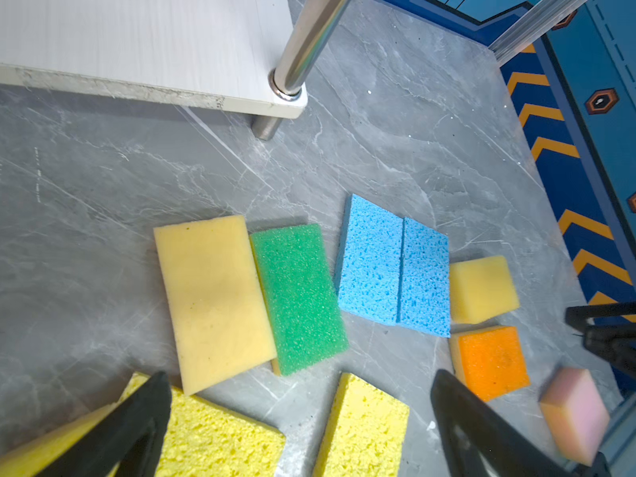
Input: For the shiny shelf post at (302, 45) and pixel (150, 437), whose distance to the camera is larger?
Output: The shiny shelf post at (302, 45)
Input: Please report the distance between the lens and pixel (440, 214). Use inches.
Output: 15.6 in
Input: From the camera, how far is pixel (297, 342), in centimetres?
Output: 22.9 cm
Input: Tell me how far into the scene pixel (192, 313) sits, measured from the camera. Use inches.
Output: 7.6 in
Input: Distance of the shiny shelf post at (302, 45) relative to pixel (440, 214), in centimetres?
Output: 29.5 cm
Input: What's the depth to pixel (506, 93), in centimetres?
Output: 61.6 cm
